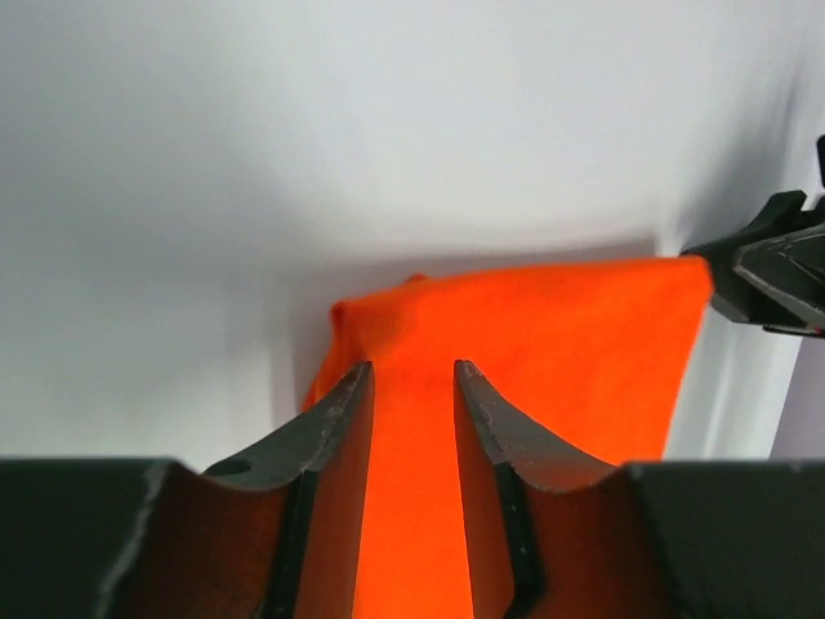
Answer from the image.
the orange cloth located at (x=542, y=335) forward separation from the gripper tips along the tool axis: 1.9 in
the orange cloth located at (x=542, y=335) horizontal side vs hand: right
